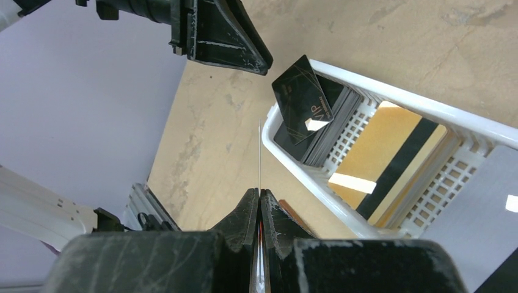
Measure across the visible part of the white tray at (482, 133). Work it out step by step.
Actual span ≈ 11.2 cm
Opposite edges: (357, 234), (406, 91)
Span in the image = √((406 - 357)² + (234 - 91)²) = 151 px
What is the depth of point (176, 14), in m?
0.261
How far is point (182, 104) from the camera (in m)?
0.642
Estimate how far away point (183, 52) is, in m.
0.283
